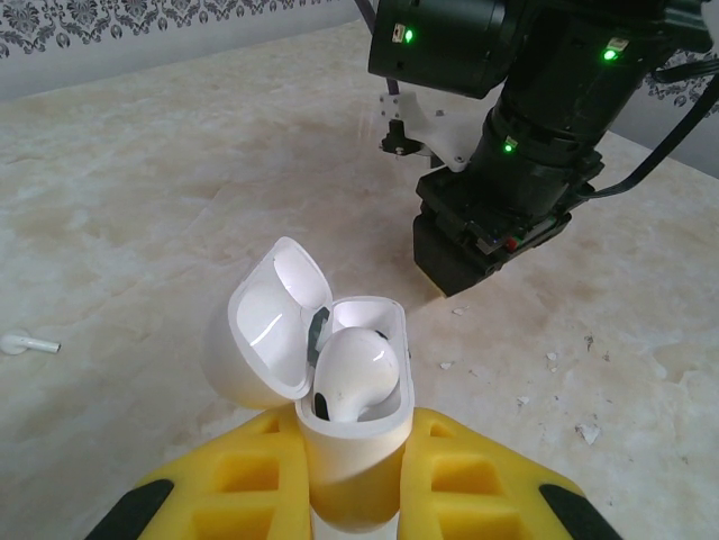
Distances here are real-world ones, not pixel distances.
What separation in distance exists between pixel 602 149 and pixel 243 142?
444mm

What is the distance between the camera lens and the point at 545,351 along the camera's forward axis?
0.320 meters

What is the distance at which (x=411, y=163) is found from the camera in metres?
0.473

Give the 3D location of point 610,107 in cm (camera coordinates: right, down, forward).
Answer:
(11.8, -7.6, 20.0)

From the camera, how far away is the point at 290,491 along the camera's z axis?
0.061 m

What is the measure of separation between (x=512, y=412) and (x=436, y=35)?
22.3 cm

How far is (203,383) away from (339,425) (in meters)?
0.220

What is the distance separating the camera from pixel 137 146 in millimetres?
429

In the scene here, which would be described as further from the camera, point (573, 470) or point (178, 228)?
point (178, 228)

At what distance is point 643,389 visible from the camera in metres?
0.308

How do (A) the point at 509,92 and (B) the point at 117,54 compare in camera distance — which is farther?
(B) the point at 117,54

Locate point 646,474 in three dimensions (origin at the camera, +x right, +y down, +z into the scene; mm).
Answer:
(179, 122, 265)

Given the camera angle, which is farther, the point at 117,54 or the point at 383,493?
the point at 117,54

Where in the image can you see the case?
(355, 464)

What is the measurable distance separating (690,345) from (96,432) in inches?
16.53

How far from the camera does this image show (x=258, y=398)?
2.87 inches

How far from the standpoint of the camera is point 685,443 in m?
0.283

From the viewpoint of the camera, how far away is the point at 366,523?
0.263ft
